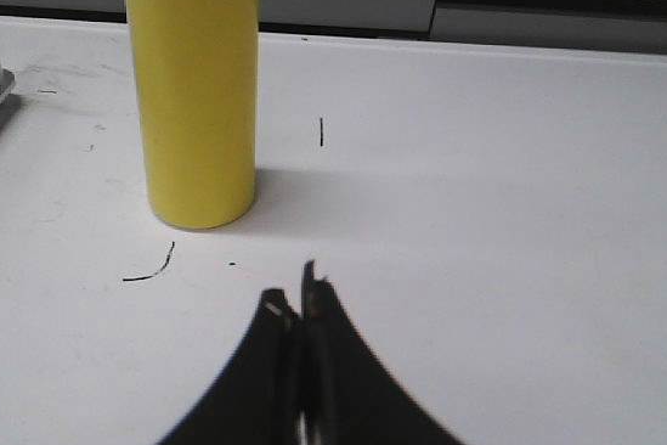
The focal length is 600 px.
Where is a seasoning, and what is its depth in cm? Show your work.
Location: (196, 73)
Edges: (134, 61), (258, 57)
Span in pixels = √((258 − 134)² + (61 − 57)²) = 124 px
Actual span ≈ 5.9 cm
Distance = focal length × actual span / span in pixels = 600 × 5.9 / 124 = 28.5 cm
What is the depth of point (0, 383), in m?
0.255
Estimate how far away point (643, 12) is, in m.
0.547
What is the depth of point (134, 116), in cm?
43.2
